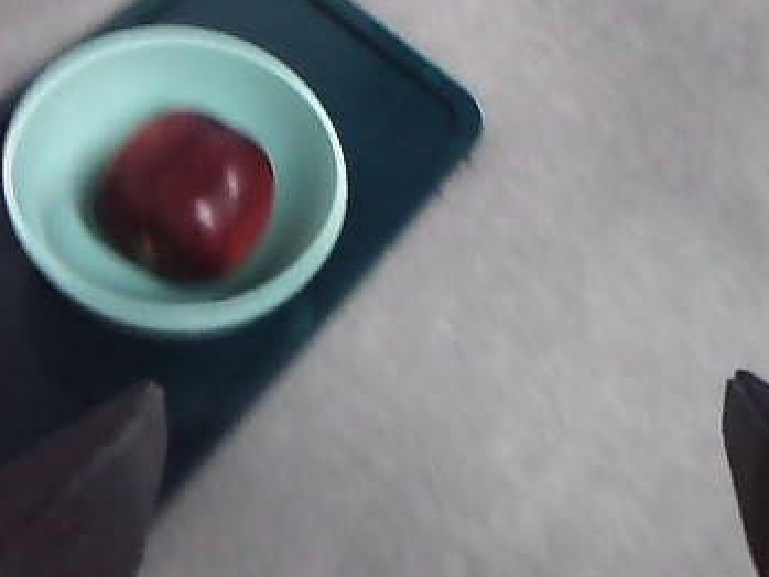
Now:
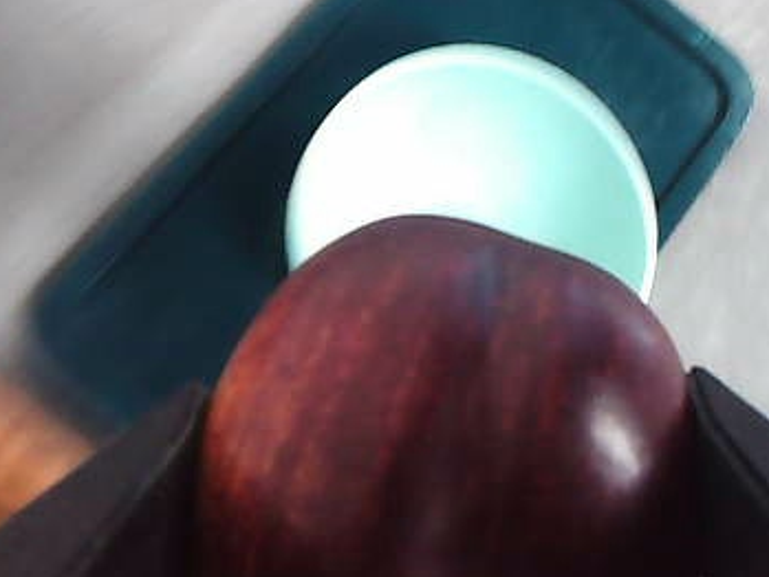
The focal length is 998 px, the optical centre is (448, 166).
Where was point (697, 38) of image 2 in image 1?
[432, 76]
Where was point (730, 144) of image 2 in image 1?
[460, 159]
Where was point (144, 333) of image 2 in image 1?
out of view
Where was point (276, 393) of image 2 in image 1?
moved
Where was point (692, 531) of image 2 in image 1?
on the gripper
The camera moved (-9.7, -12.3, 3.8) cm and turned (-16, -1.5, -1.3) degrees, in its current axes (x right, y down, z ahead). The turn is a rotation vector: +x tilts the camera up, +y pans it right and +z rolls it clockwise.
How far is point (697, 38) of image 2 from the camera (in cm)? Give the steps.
In image 1: (432, 76)
Lens distortion: small
Corrected for the turn = (432, 76) rotated by (16, 1.5, 1.3) degrees = (464, -220)
Parallax in y = -220 − 38 = -258 px
Pixels from centre = -220 − 166 = -386 px
Depth = (focal length × move down − pixels from centre × move ahead) / parallax = (998 × (-12.3) − (-386) × 3.8) / (-258) = (-12275.4 − (-1466.8)) / (-258) = -10808.6 / (-258) = 41.9 cm
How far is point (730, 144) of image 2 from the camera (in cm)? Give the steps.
In image 1: (460, 159)
Lens distortion: small
Corrected for the turn = (460, 159) rotated by (16, 1.5, 1.3) degrees = (491, -127)
Parallax in y = -127 − 144 = -271 px
Pixels from centre = -127 − 166 = -293 px
Depth = (focal length × move down − pixels from centre × move ahead) / parallax = (998 × (-12.3) − (-293) × 3.8) / (-271) = (-12275.4 − (-1113.4)) / (-271) = -11162 / (-271) = 41.2 cm
